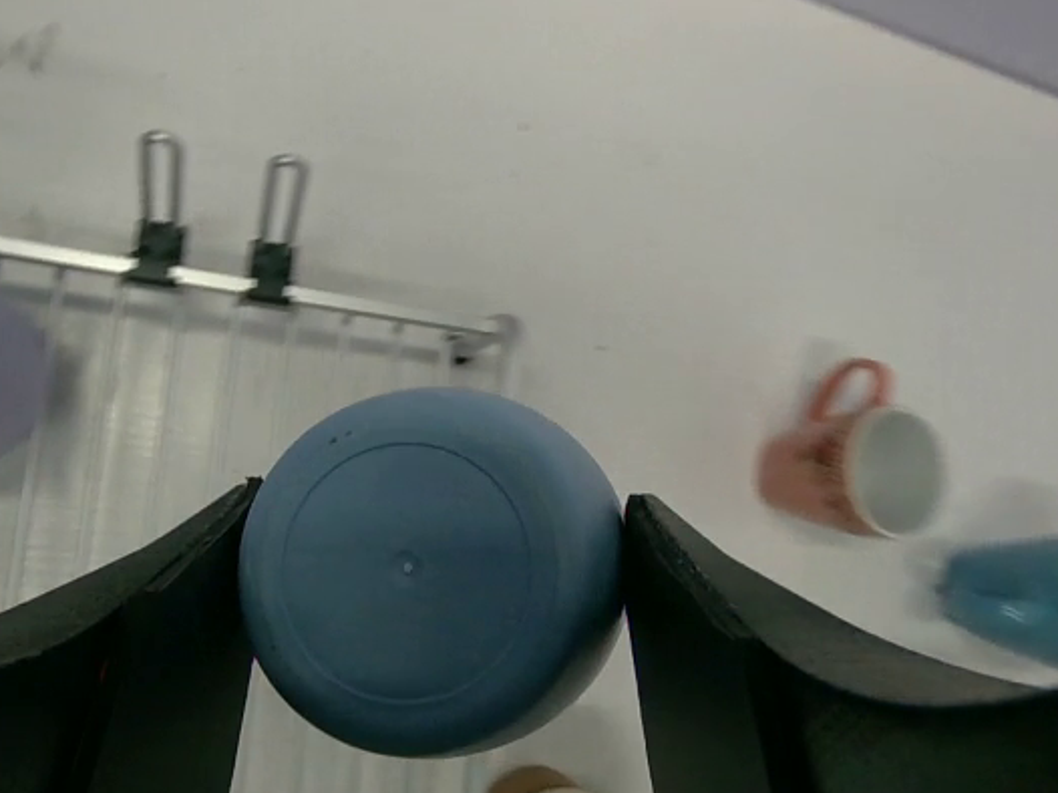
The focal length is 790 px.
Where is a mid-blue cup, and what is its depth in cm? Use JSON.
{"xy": [429, 560], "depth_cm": 11.1}
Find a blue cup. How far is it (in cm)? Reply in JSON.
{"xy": [1044, 598], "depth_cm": 43.4}
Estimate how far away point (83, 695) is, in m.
0.08
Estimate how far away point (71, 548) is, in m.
0.35
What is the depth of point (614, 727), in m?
0.43
